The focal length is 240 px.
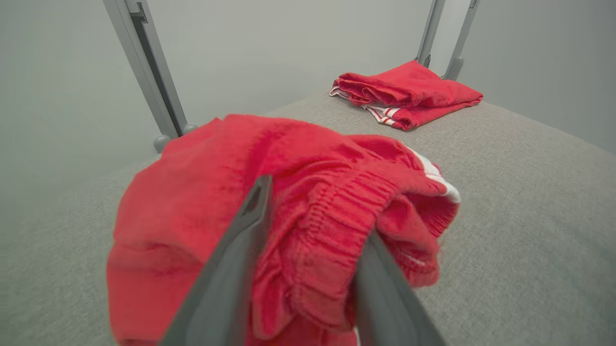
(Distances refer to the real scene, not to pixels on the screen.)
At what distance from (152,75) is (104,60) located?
8.1cm

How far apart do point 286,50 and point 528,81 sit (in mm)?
821

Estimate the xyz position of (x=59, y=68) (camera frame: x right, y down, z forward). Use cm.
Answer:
(-41.0, -16.3, 36.7)

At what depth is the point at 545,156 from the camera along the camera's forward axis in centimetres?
27.8

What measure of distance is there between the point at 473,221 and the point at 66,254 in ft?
1.09

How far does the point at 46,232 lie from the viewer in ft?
0.64

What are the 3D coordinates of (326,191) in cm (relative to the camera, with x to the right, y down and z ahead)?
(0.7, 0.9, 8.3)

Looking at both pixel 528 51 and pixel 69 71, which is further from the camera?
pixel 528 51

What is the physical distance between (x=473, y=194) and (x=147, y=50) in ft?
1.89

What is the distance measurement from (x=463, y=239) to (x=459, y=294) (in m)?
0.05

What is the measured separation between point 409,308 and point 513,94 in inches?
42.93

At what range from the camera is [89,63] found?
38.9 centimetres

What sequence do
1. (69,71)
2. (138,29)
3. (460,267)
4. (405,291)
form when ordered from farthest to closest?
1. (138,29)
2. (69,71)
3. (460,267)
4. (405,291)

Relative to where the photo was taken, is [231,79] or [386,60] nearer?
[231,79]

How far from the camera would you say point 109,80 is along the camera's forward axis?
42.0cm

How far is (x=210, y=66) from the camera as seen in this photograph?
1.735 ft

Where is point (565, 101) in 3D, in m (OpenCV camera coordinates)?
(0.820, -0.207, 0.701)

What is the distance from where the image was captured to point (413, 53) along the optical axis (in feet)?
3.33

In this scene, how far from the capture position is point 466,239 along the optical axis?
185 millimetres

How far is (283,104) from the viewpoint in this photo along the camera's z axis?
717 mm

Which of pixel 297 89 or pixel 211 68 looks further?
pixel 297 89

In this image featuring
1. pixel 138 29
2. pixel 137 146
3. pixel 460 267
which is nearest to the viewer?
pixel 460 267

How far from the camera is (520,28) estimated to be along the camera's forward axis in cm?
72.6
